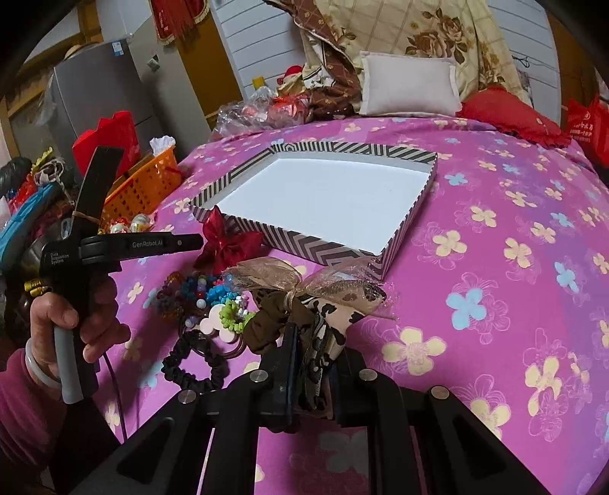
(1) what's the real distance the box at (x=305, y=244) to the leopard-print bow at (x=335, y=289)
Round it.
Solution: around 11 centimetres
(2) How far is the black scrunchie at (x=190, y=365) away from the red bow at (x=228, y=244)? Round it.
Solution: around 13 centimetres
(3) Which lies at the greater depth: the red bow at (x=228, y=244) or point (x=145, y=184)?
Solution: point (x=145, y=184)
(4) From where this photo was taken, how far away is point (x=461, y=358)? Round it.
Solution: around 13 centimetres
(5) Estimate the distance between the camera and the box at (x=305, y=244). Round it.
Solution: around 22 centimetres
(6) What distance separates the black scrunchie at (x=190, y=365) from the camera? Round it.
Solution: around 19 centimetres
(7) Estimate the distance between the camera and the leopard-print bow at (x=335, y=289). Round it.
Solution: around 11 centimetres
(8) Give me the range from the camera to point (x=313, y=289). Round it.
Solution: around 12 centimetres
